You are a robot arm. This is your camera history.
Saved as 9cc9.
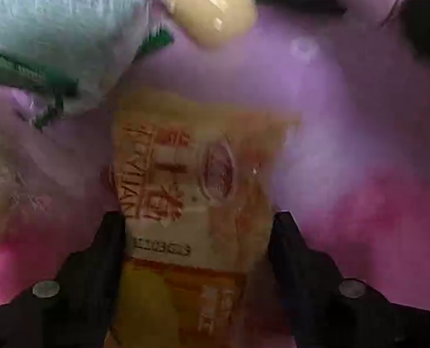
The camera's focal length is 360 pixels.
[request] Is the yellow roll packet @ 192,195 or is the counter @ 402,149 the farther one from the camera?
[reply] the counter
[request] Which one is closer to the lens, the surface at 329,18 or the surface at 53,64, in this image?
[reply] the surface at 53,64
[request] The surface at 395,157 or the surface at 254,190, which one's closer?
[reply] the surface at 254,190
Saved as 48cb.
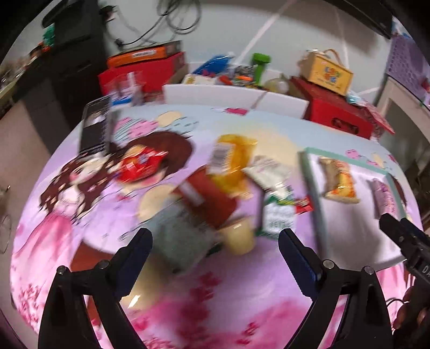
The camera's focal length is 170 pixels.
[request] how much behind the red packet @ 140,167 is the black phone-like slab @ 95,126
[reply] 2.6 inches
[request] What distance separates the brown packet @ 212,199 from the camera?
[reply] 7.3 inches
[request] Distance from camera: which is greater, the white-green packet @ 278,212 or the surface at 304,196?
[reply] the surface at 304,196
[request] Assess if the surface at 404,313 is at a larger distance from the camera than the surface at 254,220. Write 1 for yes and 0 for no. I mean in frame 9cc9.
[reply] 0
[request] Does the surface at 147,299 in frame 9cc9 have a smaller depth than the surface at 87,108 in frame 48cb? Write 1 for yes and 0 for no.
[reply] 1
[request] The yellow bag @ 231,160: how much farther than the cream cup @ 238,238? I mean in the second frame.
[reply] 1.6 inches
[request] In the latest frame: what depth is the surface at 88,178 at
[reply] 8.9 inches
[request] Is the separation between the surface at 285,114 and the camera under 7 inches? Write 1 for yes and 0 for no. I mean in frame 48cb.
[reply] 0
